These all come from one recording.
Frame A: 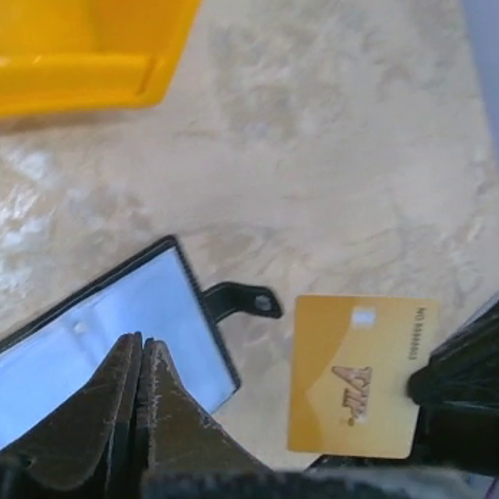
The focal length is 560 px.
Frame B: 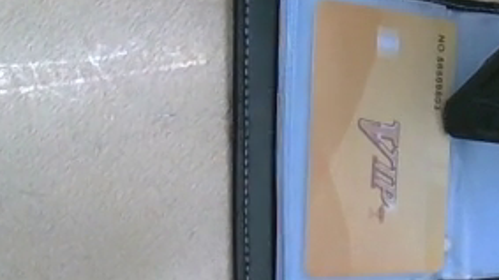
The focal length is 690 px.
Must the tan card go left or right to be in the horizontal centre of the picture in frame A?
left
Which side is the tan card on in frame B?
right
